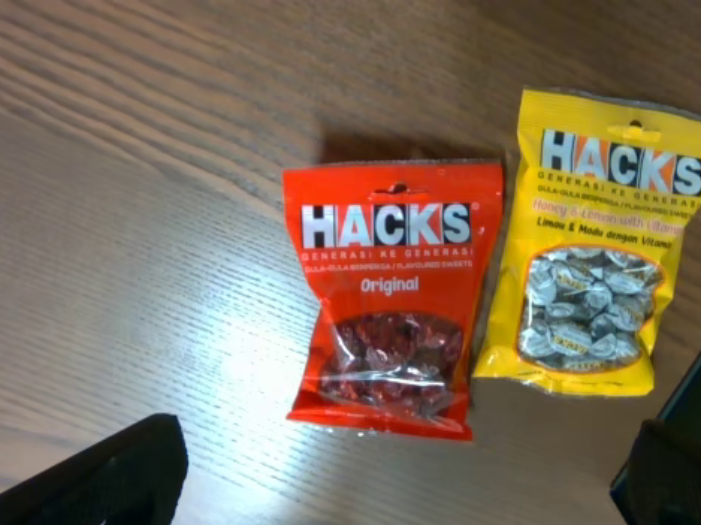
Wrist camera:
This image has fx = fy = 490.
If arms enter from the left and right edges of the photo and the nearer arm always does the grasp, should the right arm take the yellow packet located at x=621, y=171?
1) no 2) yes
2
In a Ken Burns effect going from the red packet located at x=392, y=223 to the yellow packet located at x=621, y=171, does the view drift left or right?
1) left 2) right
2
